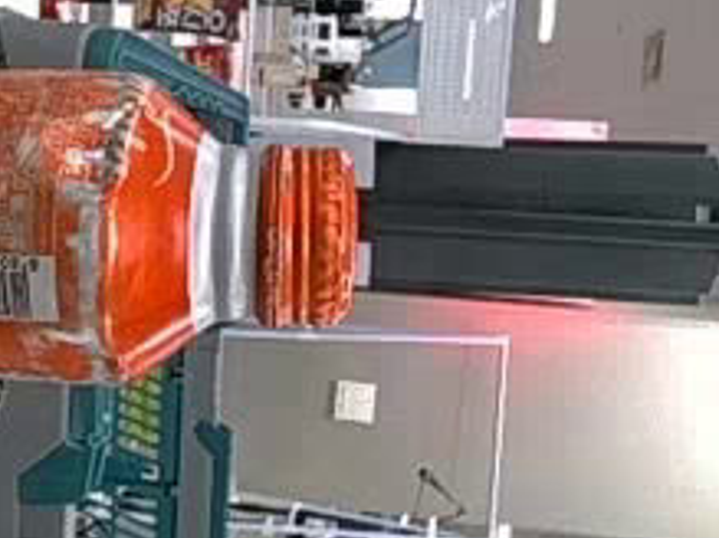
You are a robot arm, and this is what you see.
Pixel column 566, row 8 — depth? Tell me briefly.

Pixel column 566, row 8 sits 5.38 m from the camera.

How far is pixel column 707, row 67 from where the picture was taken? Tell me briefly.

Pixel column 707, row 67 sits 3.54 m from the camera.

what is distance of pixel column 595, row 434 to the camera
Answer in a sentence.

From the lens, pixel column 595, row 434 is about 2.32 m away.

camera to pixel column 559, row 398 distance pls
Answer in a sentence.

In camera coordinates, pixel column 559, row 398 has a depth of 2.31 m.

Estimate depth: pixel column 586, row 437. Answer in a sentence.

The camera sees pixel column 586, row 437 at a depth of 2.33 m.

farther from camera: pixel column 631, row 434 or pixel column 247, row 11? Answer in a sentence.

Of the pair pixel column 631, row 434 and pixel column 247, row 11, the one farther out is pixel column 631, row 434.

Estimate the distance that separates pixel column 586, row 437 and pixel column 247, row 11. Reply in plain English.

Straight-line distance, pixel column 586, row 437 to pixel column 247, row 11: 1.66 m.

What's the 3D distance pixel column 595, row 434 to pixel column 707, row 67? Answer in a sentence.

The Euclidean distance from pixel column 595, row 434 to pixel column 707, row 67 measures 2.12 m.

